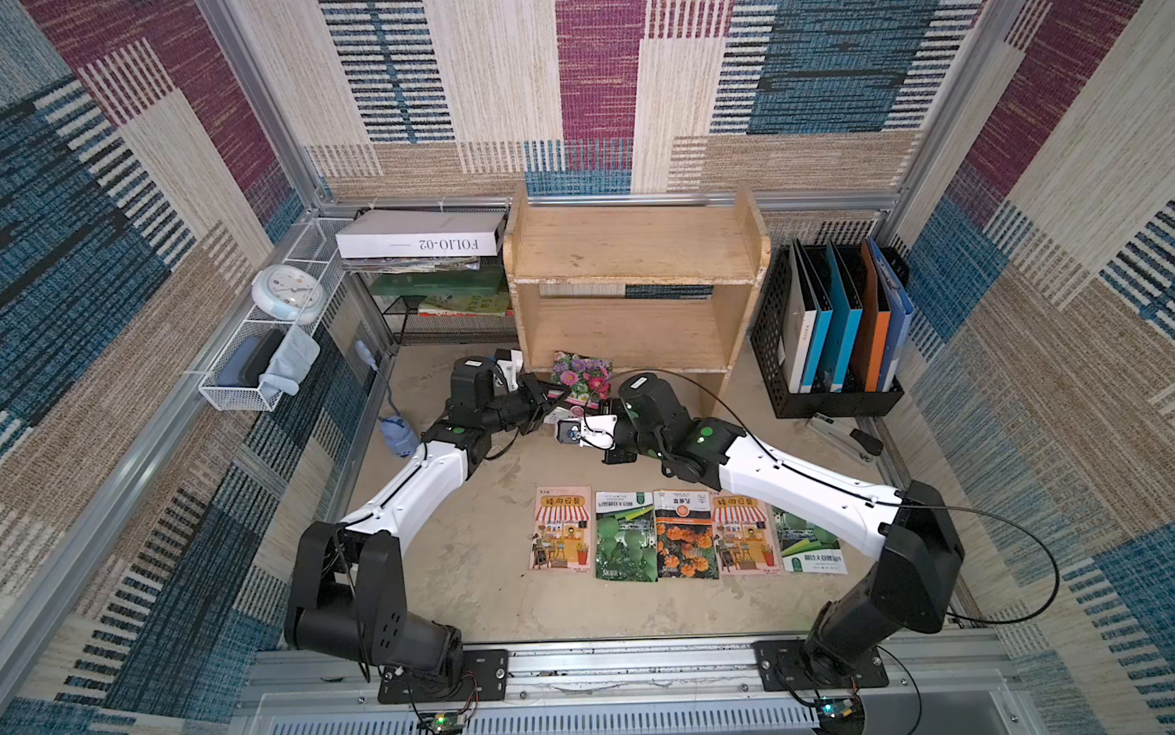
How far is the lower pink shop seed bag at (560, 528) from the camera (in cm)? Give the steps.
Edge pixels: (560, 486), (560, 571)
True size ~ 16.6 cm
Size in pixels = 571 - 486 = 85 px
Focal length ~ 460 px
Distance = focal length * true size / size in pixels = 460 * 16.6 / 85 = 89.8 cm
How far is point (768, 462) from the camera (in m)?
0.535
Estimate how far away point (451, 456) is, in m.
0.595
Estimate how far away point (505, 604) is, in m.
0.820
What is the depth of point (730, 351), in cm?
84.7
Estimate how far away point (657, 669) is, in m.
0.766
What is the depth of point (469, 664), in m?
0.760
